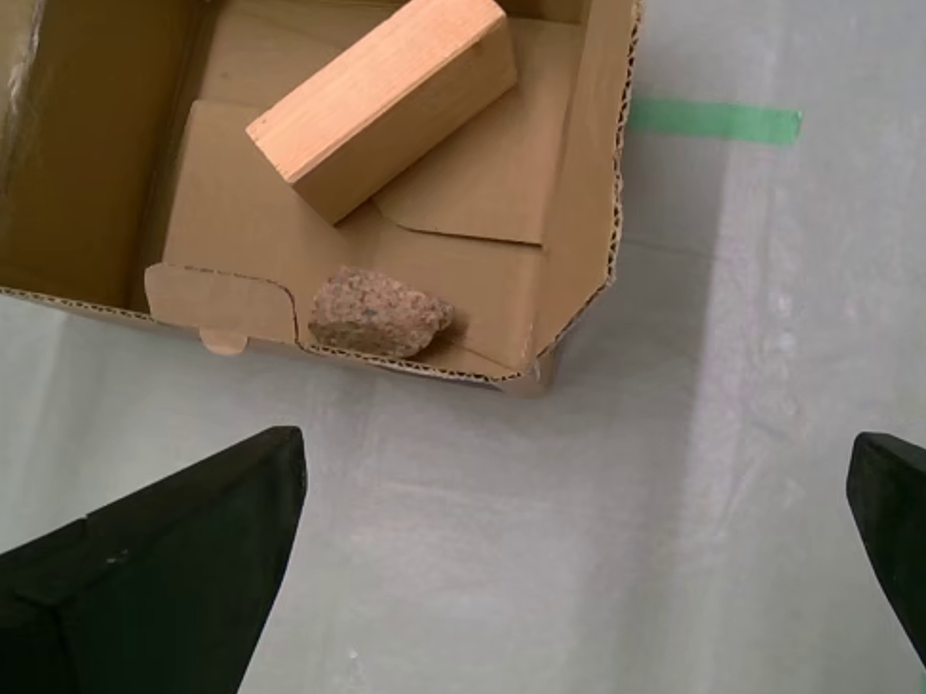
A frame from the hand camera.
**Determine the length of the wooden block.
A. 198 mm B. 123 mm C. 76 mm D. 47 mm**
B

**Looking at the wooden block, how wide is it?
A. 102 mm B. 63 mm**
B

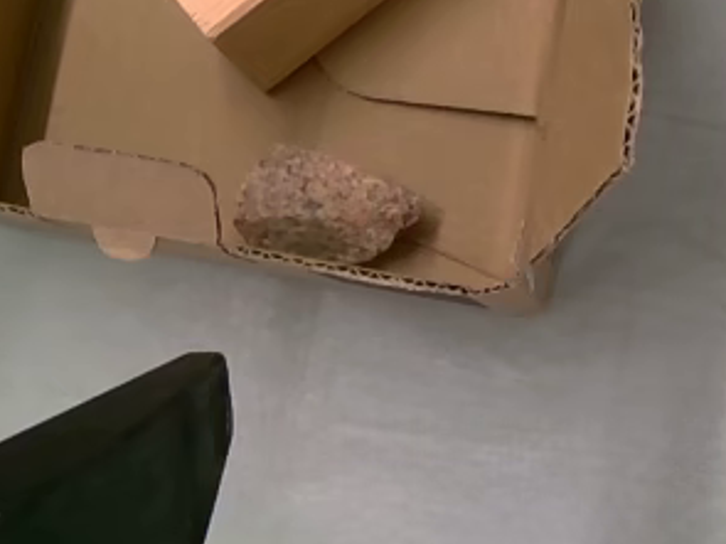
**Determine the length of the rock.
A. 7 mm B. 31 mm C. 15 mm D. 64 mm**
D

**Looking at the rock, how wide is it?
A. 26 mm B. 38 mm**
B

